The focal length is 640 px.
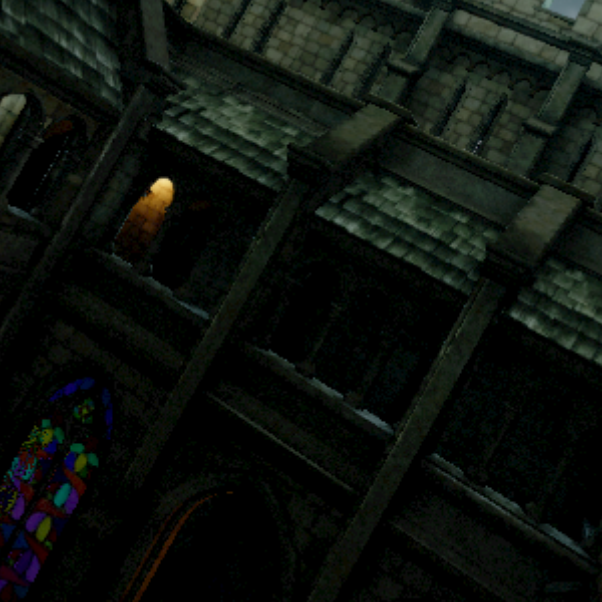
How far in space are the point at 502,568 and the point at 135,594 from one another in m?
5.94

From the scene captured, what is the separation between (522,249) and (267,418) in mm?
4731

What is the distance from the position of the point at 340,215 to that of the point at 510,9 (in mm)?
7620

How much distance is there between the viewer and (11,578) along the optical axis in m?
13.5

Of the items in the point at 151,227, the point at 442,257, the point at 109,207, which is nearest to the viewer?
the point at 442,257

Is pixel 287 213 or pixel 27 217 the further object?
pixel 27 217

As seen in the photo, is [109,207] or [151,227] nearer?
[109,207]

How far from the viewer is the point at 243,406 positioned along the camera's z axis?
1054 cm

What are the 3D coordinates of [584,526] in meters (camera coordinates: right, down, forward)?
(5.02, 3.95, 10.69)

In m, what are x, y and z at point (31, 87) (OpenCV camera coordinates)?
(-3.87, -3.20, 10.22)

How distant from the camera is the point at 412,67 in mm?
14487

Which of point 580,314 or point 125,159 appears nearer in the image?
point 580,314

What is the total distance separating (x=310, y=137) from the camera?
1169 centimetres

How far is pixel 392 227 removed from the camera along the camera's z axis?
33.8 feet

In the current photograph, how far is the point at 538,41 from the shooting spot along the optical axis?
1365 centimetres

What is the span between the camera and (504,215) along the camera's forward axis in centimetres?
1055

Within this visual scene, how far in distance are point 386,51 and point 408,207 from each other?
21.7 feet

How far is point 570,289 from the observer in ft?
31.0

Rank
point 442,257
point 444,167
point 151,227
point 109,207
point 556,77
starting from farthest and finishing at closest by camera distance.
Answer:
point 151,227 > point 556,77 > point 109,207 > point 444,167 > point 442,257

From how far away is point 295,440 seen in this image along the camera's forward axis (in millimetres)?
10117

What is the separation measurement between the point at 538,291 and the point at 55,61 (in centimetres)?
793

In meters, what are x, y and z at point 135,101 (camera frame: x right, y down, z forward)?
(-2.68, -3.41, 11.38)

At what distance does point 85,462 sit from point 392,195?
1046cm
